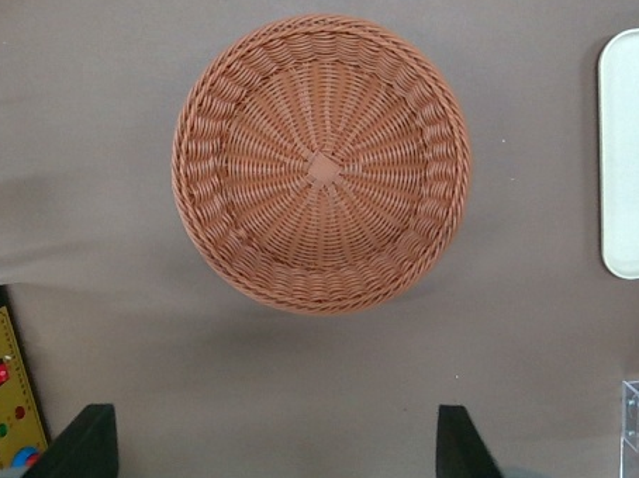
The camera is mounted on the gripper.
camera depth of the spot at pixel x=365, y=139: 0.568m.
distance between the spot at pixel x=524, y=229 and the spot at pixel x=458, y=194: 0.116m.
the spot at pixel x=83, y=201 depth value: 0.598m.
the spot at pixel x=498, y=2 depth from viewpoint: 0.551m.
range to the spot at pixel x=524, y=229: 0.600m.
the spot at pixel x=597, y=170 z distance from camera: 0.585m.
